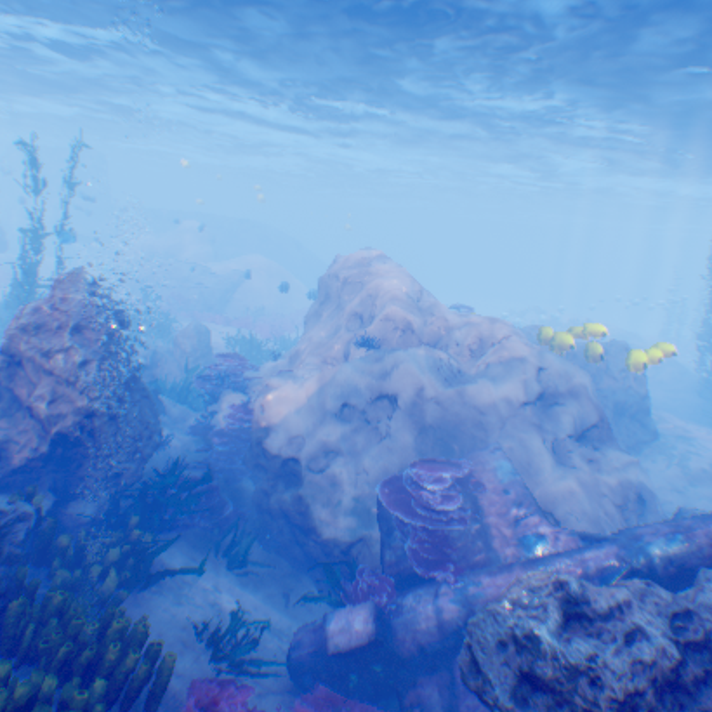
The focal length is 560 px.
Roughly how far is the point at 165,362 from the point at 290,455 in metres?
11.8

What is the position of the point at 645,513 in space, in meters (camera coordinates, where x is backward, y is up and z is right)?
(-11.82, -3.13, 5.94)

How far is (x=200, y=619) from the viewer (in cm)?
933

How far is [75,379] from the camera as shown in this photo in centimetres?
971

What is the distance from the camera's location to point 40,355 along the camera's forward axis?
9.76 m

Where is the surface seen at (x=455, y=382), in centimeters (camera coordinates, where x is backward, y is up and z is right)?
(-1209, -51, 216)

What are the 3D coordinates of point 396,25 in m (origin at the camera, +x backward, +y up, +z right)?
(-15.97, 10.29, 1.27)

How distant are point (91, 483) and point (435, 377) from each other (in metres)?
6.84

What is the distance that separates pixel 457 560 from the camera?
923 cm

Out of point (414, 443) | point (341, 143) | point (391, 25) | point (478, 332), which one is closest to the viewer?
point (414, 443)

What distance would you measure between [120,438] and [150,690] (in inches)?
171

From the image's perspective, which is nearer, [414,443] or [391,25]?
[414,443]

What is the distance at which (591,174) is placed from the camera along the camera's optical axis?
38686mm

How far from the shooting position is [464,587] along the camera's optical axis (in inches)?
343

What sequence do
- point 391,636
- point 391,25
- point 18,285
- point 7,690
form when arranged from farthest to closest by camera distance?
point 18,285
point 391,25
point 391,636
point 7,690

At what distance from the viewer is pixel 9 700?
223 inches

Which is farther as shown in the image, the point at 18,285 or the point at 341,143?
the point at 341,143

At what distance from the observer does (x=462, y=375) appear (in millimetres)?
12638

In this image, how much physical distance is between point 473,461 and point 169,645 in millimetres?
5486

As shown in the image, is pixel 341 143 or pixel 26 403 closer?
pixel 26 403

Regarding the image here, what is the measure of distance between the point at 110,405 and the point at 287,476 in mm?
4023

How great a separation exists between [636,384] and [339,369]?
10.8 metres

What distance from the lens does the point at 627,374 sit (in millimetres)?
18122
